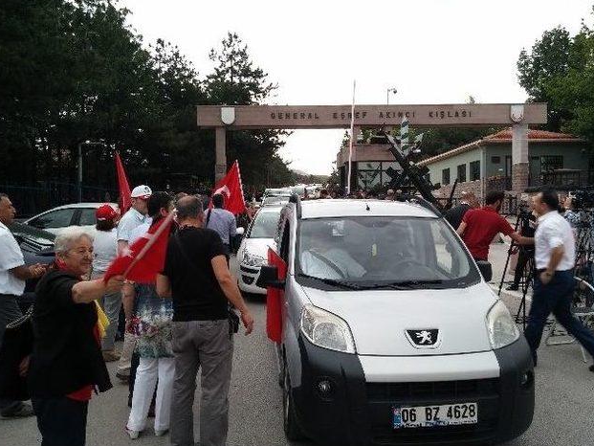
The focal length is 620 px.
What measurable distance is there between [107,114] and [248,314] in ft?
77.6

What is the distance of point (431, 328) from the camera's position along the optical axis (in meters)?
4.05

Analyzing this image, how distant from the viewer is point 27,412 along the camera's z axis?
526cm

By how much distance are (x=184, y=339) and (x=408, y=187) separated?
44.0 ft

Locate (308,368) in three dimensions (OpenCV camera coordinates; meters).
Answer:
(0.07, 0.94, 3.99)

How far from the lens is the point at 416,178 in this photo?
13235 mm

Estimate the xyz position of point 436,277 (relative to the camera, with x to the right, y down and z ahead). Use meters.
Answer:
(1.13, 0.44, 4.98)

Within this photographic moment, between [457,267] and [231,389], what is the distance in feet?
7.80

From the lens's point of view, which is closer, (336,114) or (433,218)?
(433,218)

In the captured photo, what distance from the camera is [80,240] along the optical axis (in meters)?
3.33

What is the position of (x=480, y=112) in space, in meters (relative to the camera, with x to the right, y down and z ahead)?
(7.92, -4.77, 26.59)

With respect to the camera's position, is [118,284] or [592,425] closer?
[118,284]

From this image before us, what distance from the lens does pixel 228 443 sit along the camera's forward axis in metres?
4.54

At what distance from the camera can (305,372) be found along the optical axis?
400 cm

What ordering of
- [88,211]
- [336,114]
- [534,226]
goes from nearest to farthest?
[534,226], [88,211], [336,114]

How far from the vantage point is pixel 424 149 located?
65.5 meters

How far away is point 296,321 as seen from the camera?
14.5 feet

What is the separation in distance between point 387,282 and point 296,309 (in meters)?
0.78

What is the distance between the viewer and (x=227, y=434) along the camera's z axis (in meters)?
4.35

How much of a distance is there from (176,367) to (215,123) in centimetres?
2273

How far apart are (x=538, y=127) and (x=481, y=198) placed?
81.2 feet

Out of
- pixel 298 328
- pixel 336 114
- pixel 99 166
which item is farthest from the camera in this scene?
pixel 99 166
